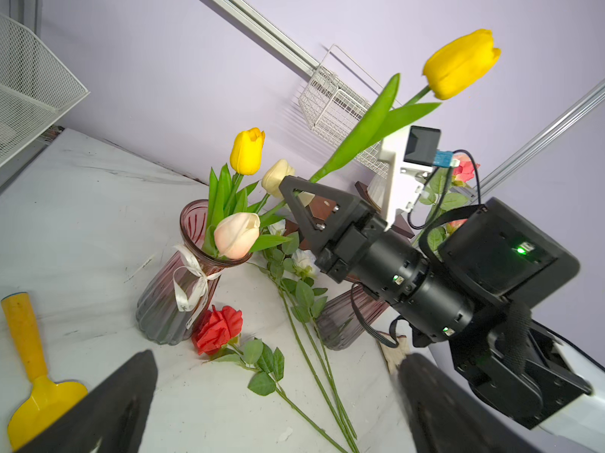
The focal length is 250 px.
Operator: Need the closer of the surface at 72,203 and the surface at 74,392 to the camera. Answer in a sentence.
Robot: That's the surface at 74,392.
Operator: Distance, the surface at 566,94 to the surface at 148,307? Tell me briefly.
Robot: Around 1099 millimetres.
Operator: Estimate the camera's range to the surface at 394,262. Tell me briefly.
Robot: Close to 230 millimetres.
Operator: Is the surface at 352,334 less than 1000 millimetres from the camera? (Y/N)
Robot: Y.
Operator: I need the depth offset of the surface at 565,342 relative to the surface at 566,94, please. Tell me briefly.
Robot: Looks like -496 millimetres.
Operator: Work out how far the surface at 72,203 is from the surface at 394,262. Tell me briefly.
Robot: About 544 millimetres apart.
